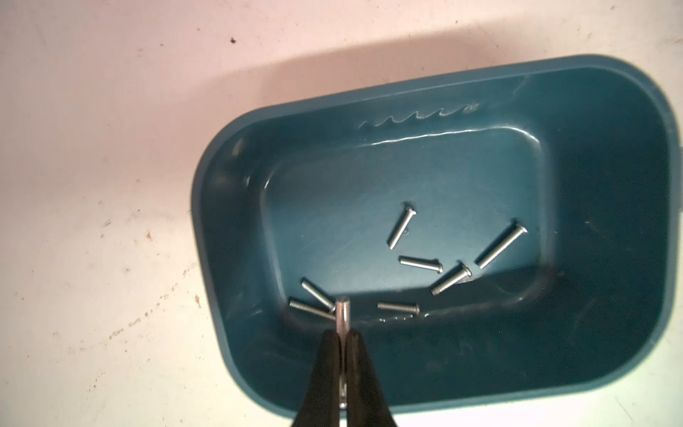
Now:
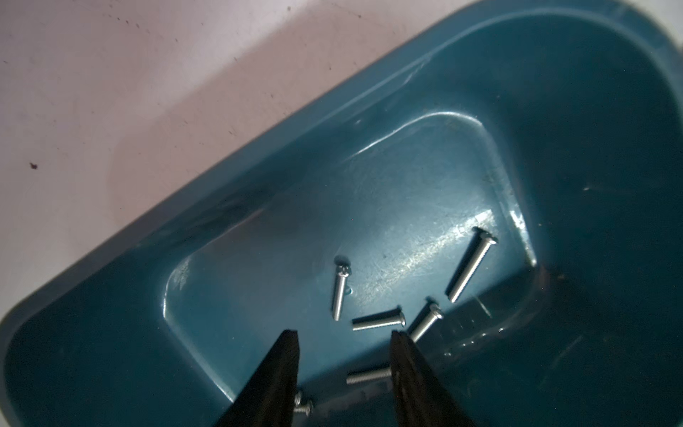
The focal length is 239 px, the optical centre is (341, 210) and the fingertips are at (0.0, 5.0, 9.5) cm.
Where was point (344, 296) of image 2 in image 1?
[403, 232]
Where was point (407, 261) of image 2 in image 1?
[455, 225]
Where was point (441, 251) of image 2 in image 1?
[482, 227]
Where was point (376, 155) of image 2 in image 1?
[465, 140]
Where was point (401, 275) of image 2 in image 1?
[447, 235]
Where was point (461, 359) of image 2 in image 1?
[471, 317]
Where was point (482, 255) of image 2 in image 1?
[511, 240]
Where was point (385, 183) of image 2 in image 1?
[462, 162]
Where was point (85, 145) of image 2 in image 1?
[276, 44]
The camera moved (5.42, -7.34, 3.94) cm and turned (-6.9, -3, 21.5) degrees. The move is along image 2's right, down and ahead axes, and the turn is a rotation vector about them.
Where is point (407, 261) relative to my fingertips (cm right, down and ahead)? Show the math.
Match in image 1: (455, 225)
Lens distortion: small
Corrected for the turn = (455, 225) rotated by (6.9, 3, -21.5) degrees = (464, 150)
Shift in y = 150 - 261 = -111 px
Pixels from centre = 150 - 210 = -60 px
Depth = (focal length × move down - pixels from centre × move ahead) / shift = (239 × (-7.34) - (-60) × 3.94) / (-111) = (-1754.26 - (-236.4)) / (-111) = -1517.86 / (-111) = 13.7 cm
Right of the camera = (x - centre x) × depth / focal length = (407 - 341) × 13.7 / 239 = 3.8 cm
Down from the camera = (y - centre y) × depth / focal length = (261 - 210) × 13.7 / 239 = 2.9 cm
From the fingertips = (right, down, depth) - fingertips = (3.8, 2.9, 13.7) - (0.0, 5.0, 9.5) = (3.8, -2.1, 4.2) cm
Between the fingers? no
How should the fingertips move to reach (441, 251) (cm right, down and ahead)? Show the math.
Match in image 1: (482, 227)
Lens distortion: small
Corrected for the turn = (482, 227) rotated by (6.9, 3, -21.5) degrees = (492, 141)
Shift in y = 141 - 251 = -110 px
Pixels from centre = 141 - 210 = -69 px
Depth = (focal length × move down - pixels from centre × move ahead) / shift = (239 × (-7.34) - (-69) × 3.94) / (-110) = (-1754.26 - (-271.86)) / (-110) = -1482.4 / (-110) = 13.5 cm
Right of the camera = (x - centre x) × depth / focal length = (441 - 341) × 13.5 / 239 = 5.6 cm
Down from the camera = (y - centre y) × depth / focal length = (251 - 210) × 13.5 / 239 = 2.3 cm
From the fingertips = (right, down, depth) - fingertips = (5.6, 2.3, 13.5) - (0.0, 5.0, 9.5) = (5.6, -2.7, 4.0) cm
Between the fingers? no
